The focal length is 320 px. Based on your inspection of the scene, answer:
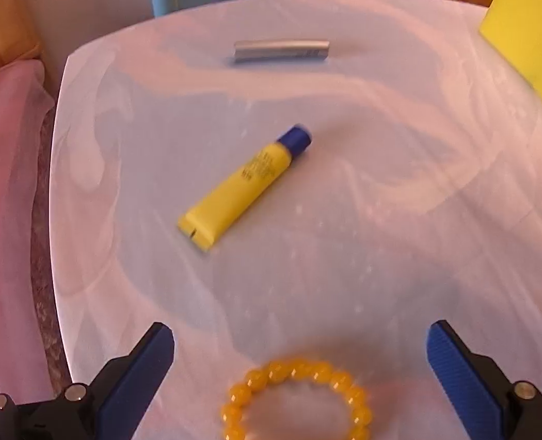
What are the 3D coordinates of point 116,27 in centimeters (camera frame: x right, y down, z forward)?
(-54.9, -67.1, 85.3)

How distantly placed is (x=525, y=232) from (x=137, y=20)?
1.190 m

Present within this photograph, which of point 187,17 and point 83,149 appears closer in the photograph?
point 83,149

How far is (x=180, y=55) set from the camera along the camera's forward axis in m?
0.263

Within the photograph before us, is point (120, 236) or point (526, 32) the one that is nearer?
point (120, 236)

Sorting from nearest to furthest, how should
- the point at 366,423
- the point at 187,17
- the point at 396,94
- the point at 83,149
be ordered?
the point at 366,423 < the point at 83,149 < the point at 396,94 < the point at 187,17

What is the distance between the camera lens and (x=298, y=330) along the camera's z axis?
0.536ft

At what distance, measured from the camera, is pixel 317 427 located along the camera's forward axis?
0.139 m

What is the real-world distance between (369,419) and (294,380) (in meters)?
0.046

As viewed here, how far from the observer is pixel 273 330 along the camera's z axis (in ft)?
0.536

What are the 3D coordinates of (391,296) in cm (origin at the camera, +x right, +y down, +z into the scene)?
(7.0, 4.5, 17.1)

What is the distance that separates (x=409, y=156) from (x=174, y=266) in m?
0.180

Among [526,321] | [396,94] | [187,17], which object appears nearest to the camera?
[526,321]

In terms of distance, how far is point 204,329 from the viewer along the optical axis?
16.3cm

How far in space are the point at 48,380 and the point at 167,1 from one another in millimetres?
777

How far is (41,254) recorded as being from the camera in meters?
0.580

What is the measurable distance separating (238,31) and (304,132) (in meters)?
0.167

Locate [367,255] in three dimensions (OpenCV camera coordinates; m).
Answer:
(0.058, 0.021, 0.183)

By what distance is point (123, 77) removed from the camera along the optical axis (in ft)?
0.826

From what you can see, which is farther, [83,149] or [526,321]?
[83,149]

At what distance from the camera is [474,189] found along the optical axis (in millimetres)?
206

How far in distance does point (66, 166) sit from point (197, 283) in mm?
148

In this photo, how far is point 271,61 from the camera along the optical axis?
25.8cm
